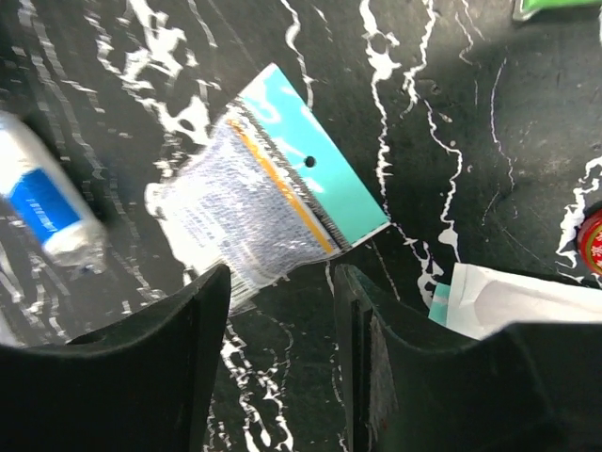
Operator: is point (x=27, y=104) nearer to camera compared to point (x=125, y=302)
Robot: Yes
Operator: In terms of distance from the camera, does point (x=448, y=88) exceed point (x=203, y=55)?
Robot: No
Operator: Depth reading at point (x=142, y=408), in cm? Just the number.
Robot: 6.4
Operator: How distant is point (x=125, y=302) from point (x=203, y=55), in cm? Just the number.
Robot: 17.4
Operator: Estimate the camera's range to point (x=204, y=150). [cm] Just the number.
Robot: 17.4
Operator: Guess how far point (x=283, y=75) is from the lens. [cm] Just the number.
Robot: 14.5
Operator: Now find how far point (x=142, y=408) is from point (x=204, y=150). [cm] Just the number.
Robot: 13.1
